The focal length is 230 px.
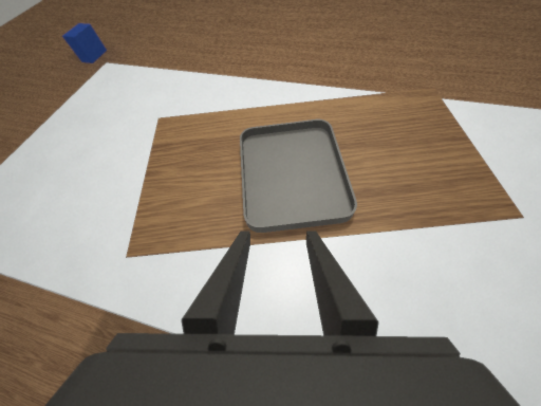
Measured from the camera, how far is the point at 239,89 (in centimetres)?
57.3

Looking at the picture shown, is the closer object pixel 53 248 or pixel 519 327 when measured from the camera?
pixel 519 327

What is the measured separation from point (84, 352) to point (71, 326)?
16.6 centimetres

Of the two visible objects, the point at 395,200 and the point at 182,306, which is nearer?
the point at 182,306

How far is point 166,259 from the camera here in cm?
37.0

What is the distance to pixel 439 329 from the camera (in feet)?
0.98

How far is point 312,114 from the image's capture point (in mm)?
511

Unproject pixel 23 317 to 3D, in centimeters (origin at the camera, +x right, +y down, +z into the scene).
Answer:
(-133.4, 62.0, 124.7)

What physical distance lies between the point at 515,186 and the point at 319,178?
329 mm

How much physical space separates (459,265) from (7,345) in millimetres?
1943

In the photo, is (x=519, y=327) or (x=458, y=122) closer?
(x=519, y=327)

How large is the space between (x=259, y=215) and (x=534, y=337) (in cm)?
39.4

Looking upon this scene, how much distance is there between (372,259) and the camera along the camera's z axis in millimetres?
349

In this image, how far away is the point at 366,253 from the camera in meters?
0.35

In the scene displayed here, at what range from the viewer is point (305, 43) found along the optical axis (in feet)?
7.86

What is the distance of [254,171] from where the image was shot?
17.33 inches

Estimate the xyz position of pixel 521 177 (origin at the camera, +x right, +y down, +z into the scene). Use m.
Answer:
(0.437, -0.045, 0.401)
